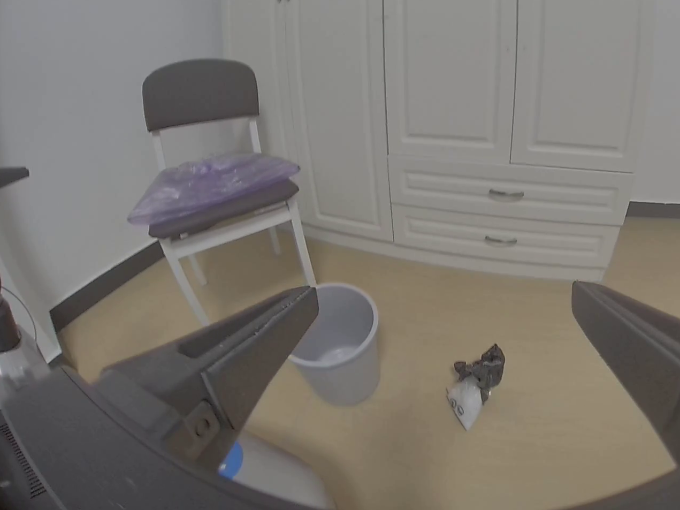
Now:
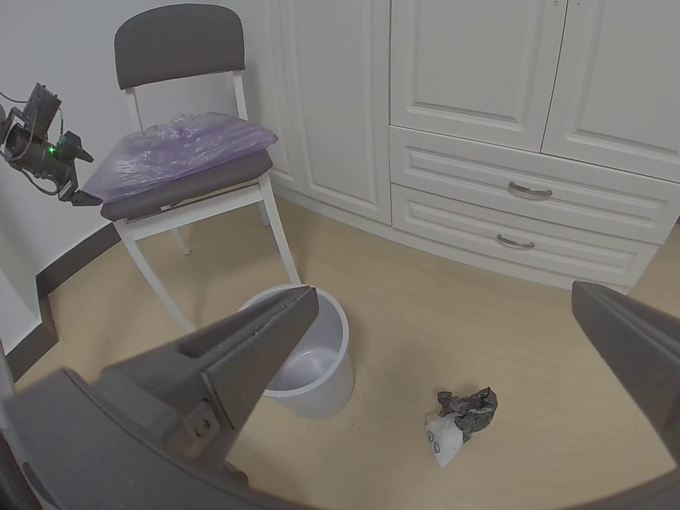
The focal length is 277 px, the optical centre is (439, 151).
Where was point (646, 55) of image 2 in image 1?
[580, 78]
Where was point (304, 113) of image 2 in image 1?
[311, 151]
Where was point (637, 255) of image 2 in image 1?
[603, 237]
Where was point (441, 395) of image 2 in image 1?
[456, 366]
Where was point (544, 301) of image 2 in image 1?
[533, 289]
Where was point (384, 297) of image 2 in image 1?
[395, 302]
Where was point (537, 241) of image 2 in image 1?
[519, 237]
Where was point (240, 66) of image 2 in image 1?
[255, 112]
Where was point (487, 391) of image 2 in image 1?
[494, 348]
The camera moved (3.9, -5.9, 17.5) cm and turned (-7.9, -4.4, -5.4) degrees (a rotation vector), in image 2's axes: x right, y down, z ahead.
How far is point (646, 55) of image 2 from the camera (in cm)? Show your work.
Match in image 1: (580, 78)
Lens distortion: too large to triangulate
Estimated depth ≈ 47.6 cm
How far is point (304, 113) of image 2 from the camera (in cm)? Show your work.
Match in image 1: (311, 151)
Lens distortion: too large to triangulate
Estimated depth ≈ 85.1 cm
